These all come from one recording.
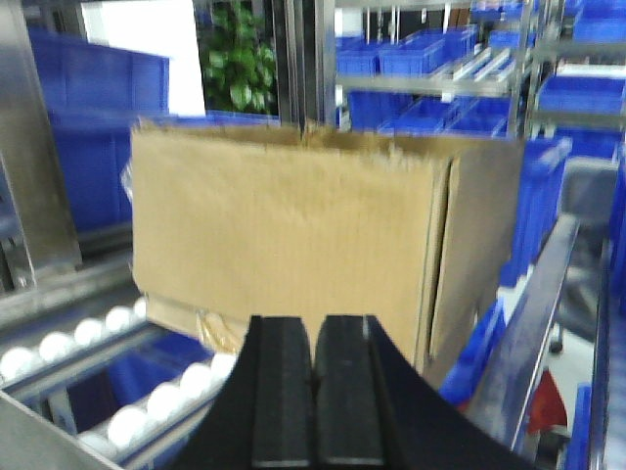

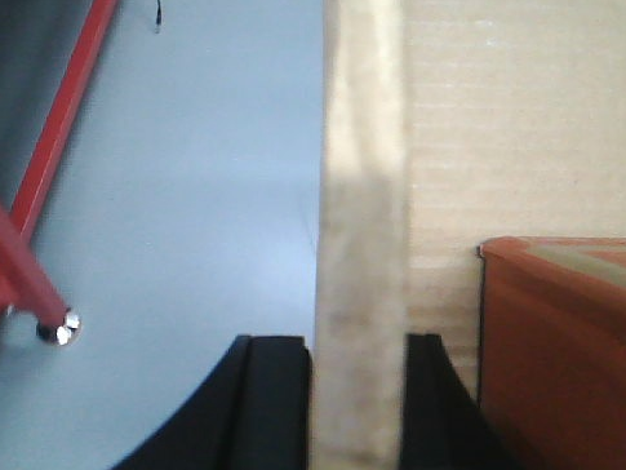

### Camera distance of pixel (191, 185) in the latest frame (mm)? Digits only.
1080

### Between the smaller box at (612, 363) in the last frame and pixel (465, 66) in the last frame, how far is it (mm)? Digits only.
123

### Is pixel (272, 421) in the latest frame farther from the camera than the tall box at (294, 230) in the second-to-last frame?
No

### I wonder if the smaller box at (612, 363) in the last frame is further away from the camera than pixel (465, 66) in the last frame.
No

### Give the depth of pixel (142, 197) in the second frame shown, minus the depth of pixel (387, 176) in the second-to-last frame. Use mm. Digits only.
747

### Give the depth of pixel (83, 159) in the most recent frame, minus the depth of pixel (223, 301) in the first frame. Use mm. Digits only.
652

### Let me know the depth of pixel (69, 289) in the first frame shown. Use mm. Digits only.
574

